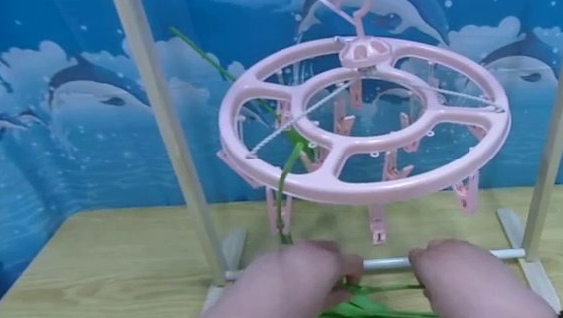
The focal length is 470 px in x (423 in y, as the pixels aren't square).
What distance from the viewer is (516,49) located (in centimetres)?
58.3

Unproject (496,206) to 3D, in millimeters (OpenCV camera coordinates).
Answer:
(354, 89, 734)

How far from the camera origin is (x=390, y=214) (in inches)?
29.45

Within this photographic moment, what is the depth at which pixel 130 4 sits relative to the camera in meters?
0.461

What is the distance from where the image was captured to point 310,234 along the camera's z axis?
2.411 ft

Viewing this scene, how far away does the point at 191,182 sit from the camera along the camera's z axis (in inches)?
22.56

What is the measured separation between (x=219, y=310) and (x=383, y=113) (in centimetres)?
39.2

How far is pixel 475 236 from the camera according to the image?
0.699 metres

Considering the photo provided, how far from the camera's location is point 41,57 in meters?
0.681

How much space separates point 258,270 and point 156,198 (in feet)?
1.494

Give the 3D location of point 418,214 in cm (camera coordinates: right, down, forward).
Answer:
(22.1, 10.1, 74.5)

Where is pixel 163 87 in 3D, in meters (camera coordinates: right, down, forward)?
(-0.112, -0.077, 0.499)

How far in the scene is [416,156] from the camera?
741 millimetres

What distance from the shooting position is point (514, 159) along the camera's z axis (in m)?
0.729
